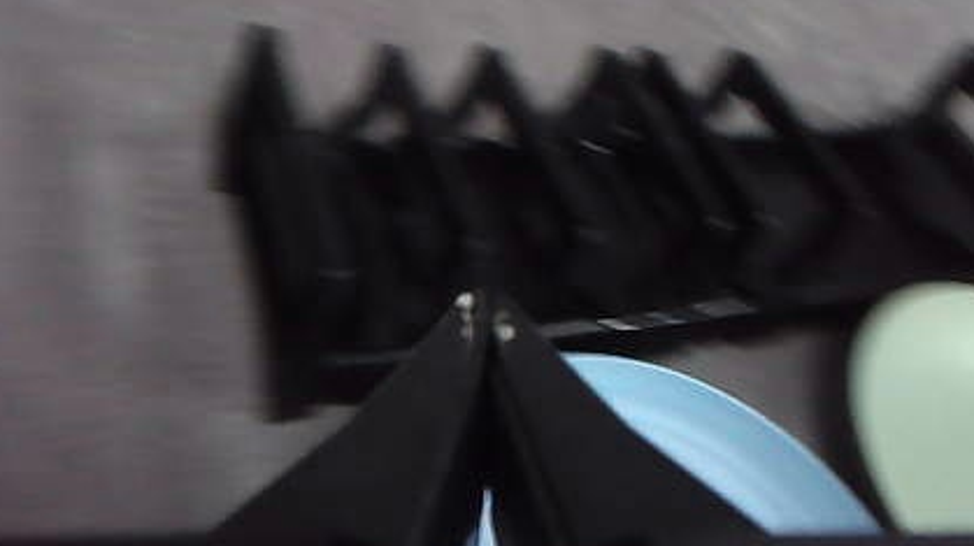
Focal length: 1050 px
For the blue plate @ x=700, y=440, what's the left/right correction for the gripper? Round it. Right: 3 in
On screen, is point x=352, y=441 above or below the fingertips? Below
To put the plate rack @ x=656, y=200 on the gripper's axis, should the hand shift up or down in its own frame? Down
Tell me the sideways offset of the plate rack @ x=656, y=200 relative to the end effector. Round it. Right: 3 in
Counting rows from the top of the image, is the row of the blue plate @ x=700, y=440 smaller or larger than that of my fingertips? Larger
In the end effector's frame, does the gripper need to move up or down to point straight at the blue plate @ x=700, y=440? Down
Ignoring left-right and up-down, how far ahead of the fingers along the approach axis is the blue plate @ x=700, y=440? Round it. 8 in
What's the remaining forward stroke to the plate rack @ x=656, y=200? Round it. 11 in
